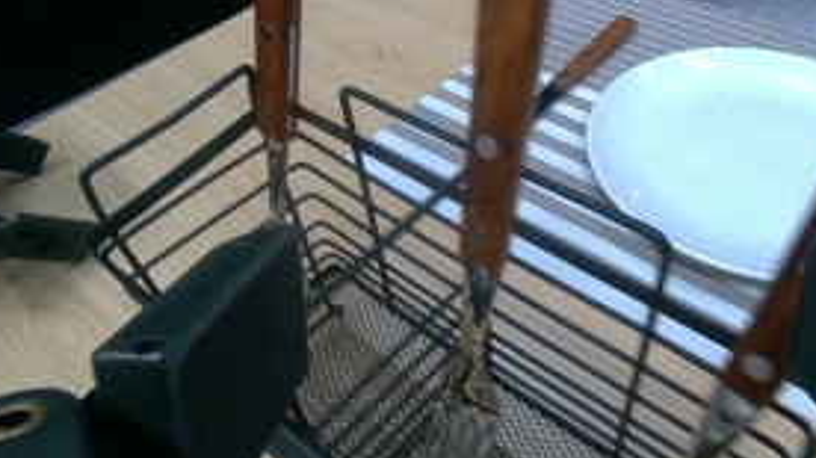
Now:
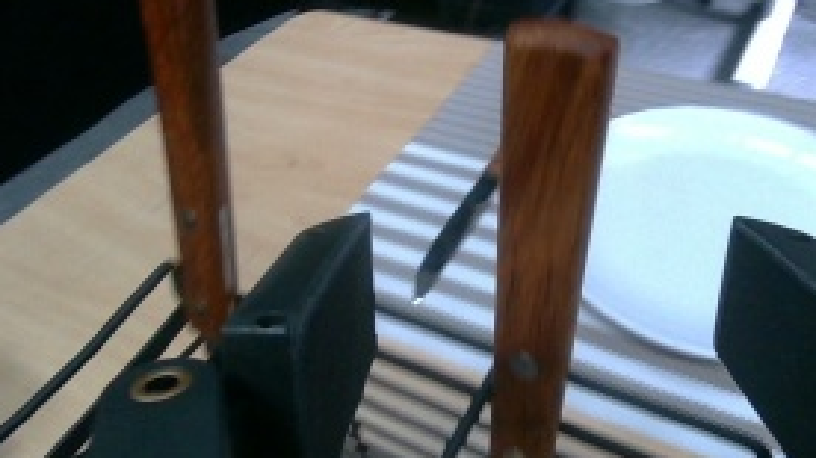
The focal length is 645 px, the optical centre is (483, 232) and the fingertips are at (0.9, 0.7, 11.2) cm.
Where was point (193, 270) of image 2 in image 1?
[264, 76]
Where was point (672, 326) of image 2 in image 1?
[702, 243]
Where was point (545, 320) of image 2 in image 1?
[504, 105]
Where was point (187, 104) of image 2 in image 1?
out of view
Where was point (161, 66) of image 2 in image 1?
out of view
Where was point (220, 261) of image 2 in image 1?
[286, 72]
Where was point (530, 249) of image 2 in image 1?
[496, 39]
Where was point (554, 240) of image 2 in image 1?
[513, 33]
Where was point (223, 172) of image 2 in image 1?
out of view
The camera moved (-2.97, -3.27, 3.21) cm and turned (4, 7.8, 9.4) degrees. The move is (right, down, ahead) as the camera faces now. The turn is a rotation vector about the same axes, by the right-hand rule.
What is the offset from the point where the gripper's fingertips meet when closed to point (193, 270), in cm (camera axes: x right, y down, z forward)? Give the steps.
Same point in image 1: (264, 76)
Lens distortion: small
Without the rotation = (264, 76) rotated by (-4, -7.8, -9.4) degrees = (144, 162)
Shift in y = 162 - 270 = -108 px
Pixels from centre = 162 - 232 = -70 px
Depth = (focal length × move down - pixels from centre × move ahead) / shift = (645 × (-3.27) - (-70) × 3.21) / (-108) = (-2109.15 - (-224.7)) / (-108) = -1884.45 / (-108) = 17.4 cm
Right of the camera = (x - centre x) × depth / focal length = (193 - 483) × 17.4 / 645 = -7.8 cm
Down from the camera = (y - centre y) × depth / focal length = (270 - 232) × 17.4 / 645 = 1.0 cm
From the fingertips = (right, down, depth) - fingertips = (-7.8, 1.0, 17.4) - (0.9, 0.7, 11.2) = (-8.7, 0.3, 6.2) cm
Would the fingertips close on that exact spot? no
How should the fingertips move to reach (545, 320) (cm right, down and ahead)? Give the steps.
Same point in image 1: (504, 105)
Lens distortion: small
Without the rotation = (504, 105) rotated by (-4, -7.8, -9.4) degrees = (399, 156)
Shift in y = 156 - 320 = -164 px
Pixels from centre = 156 - 232 = -76 px
Depth = (focal length × move down - pixels from centre × move ahead) / shift = (645 × (-3.27) - (-76) × 3.21) / (-164) = (-2109.15 - (-243.96)) / (-164) = -1865.19 / (-164) = 11.4 cm
Right of the camera = (x - centre x) × depth / focal length = (545 - 483) × 11.4 / 645 = 1.1 cm
Down from the camera = (y - centre y) × depth / focal length = (320 - 232) × 11.4 / 645 = 1.6 cm
From the fingertips = (right, down, depth) - fingertips = (1.1, 1.6, 11.4) - (0.9, 0.7, 11.2) = (0.2, 0.9, 0.2) cm
Would the fingertips close on that exact spot? yes
